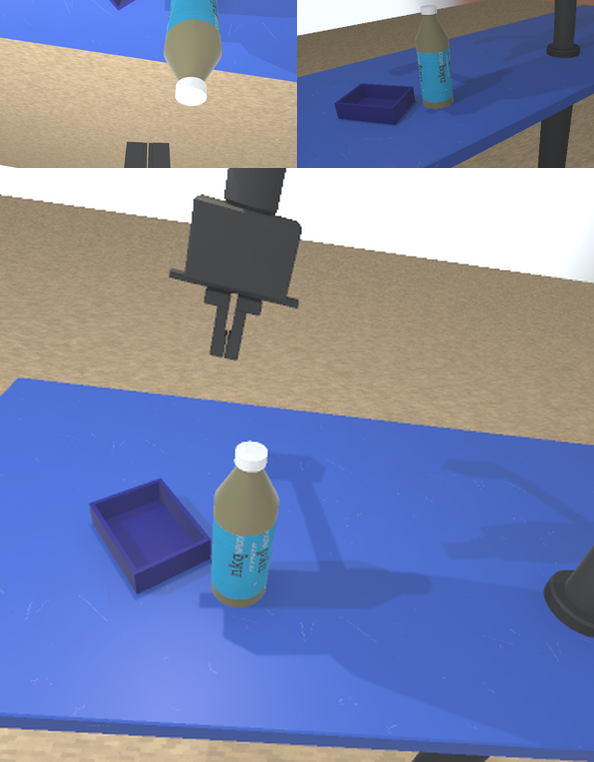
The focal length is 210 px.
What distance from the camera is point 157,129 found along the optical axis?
2128 millimetres

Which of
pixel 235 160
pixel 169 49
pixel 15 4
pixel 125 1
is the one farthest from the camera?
pixel 235 160

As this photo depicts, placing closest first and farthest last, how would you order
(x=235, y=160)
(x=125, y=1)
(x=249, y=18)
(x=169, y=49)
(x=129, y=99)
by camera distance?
(x=169, y=49)
(x=125, y=1)
(x=249, y=18)
(x=129, y=99)
(x=235, y=160)

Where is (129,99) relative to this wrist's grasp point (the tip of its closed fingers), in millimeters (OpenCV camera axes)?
(-160, 93, 1653)

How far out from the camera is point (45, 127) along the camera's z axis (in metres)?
2.515

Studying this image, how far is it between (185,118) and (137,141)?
0.797m

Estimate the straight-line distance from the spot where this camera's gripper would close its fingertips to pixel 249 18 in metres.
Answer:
0.312

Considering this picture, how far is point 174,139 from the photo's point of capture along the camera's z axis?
2.243 m

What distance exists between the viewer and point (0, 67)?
66.51 inches

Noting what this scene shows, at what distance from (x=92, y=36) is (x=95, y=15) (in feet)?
0.168

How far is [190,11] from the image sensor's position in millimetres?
241

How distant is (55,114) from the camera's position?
220.3cm

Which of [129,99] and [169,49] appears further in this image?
[129,99]

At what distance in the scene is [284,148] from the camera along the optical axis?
2.041 metres

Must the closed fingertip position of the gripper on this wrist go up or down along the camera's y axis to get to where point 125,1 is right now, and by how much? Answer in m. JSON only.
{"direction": "up", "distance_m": 0.167}

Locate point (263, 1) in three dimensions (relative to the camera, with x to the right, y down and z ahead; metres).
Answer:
(0.176, -0.126, 0.323)

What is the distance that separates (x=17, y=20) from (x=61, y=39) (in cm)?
8.8

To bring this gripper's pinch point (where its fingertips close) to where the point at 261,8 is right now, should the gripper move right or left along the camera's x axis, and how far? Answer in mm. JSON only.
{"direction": "right", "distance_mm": 178}

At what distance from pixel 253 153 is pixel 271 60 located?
2154 mm

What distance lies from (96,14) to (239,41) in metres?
0.265

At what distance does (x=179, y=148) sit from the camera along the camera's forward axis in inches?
94.75

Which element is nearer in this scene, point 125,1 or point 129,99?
point 125,1

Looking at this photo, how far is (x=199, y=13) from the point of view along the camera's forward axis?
237 millimetres

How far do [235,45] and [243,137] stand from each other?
1.846 m

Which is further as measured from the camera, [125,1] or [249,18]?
[249,18]

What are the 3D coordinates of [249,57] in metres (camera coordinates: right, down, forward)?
(0.195, -0.051, 0.411)

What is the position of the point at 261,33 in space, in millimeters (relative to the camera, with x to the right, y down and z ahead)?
(195, -87, 366)
